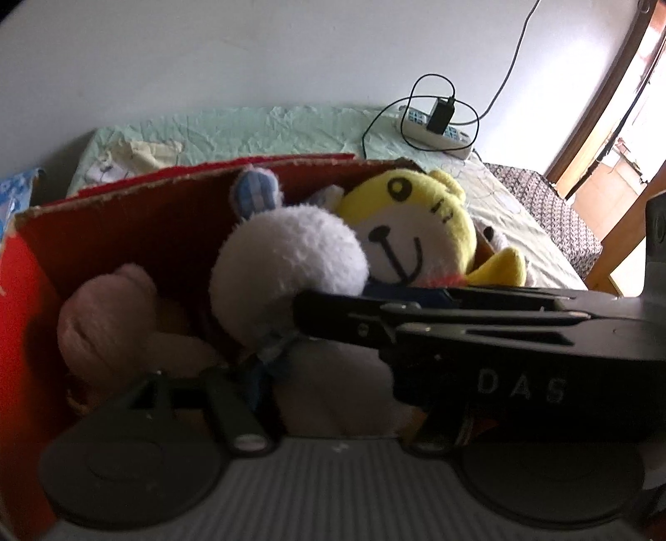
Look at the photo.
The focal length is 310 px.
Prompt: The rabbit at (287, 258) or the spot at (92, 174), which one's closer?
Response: the rabbit at (287, 258)

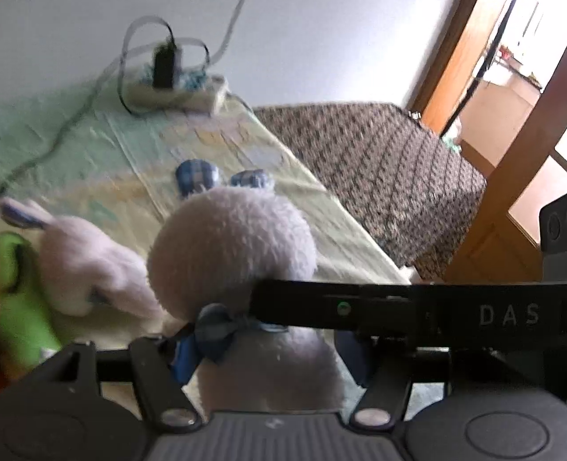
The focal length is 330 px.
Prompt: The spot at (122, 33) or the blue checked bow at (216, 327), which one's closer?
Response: the blue checked bow at (216, 327)

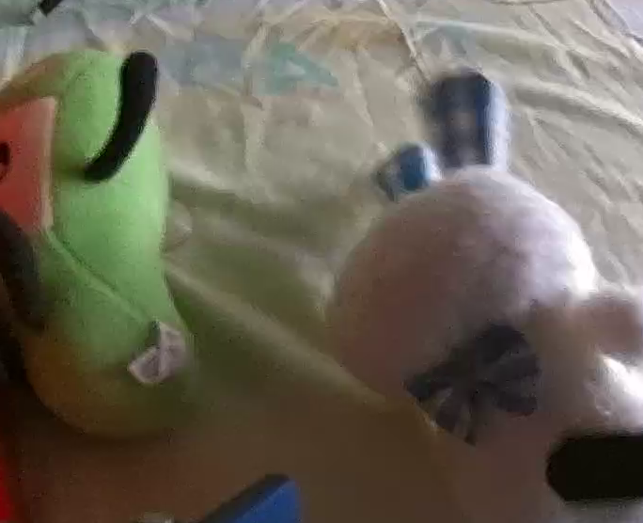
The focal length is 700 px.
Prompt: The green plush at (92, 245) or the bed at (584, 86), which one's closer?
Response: the green plush

